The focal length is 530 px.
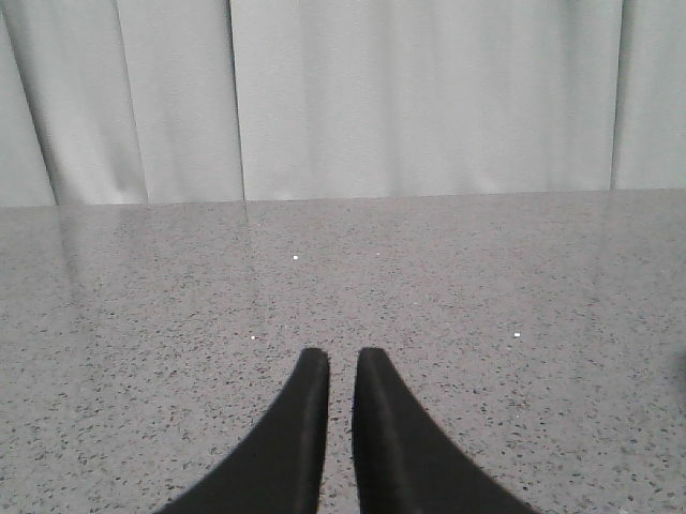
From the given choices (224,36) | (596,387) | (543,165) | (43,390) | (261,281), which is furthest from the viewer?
(543,165)

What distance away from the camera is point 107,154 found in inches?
25.35

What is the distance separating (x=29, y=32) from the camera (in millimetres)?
608

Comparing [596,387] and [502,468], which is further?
[596,387]

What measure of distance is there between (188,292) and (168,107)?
11.37 inches

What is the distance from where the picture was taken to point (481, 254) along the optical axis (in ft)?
1.489

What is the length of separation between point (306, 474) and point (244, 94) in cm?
57.8

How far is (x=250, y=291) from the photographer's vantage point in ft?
1.329

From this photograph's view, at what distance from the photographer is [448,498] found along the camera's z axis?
0.212 ft

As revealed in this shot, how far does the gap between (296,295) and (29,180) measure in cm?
45.4

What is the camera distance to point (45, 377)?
0.310 metres

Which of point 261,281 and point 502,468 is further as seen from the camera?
point 261,281

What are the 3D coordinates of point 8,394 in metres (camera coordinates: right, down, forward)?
(-0.186, 0.088, 0.296)

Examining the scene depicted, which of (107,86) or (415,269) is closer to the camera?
(415,269)

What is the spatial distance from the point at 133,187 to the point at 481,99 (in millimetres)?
431

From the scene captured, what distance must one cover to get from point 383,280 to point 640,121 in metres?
0.392

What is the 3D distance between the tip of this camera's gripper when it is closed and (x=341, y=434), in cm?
14.9

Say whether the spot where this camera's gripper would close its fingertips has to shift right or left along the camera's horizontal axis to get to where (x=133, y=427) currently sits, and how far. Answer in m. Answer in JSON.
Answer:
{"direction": "left", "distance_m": 0.104}

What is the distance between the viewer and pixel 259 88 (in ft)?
1.961

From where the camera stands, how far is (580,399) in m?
0.268

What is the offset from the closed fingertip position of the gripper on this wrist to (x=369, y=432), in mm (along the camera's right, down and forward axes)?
(5, 0, -28)

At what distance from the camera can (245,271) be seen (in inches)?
17.45

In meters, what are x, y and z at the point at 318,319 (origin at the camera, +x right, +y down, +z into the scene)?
(-0.017, 0.057, 0.358)

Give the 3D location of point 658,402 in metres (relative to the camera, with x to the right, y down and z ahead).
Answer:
(0.156, 0.083, 0.264)

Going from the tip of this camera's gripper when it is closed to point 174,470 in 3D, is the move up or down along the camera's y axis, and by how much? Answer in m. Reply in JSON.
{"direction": "down", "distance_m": 0.071}

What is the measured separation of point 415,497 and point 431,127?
23.49 inches

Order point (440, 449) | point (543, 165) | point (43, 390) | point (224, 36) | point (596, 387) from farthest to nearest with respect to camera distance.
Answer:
point (543, 165) > point (224, 36) > point (43, 390) > point (596, 387) > point (440, 449)
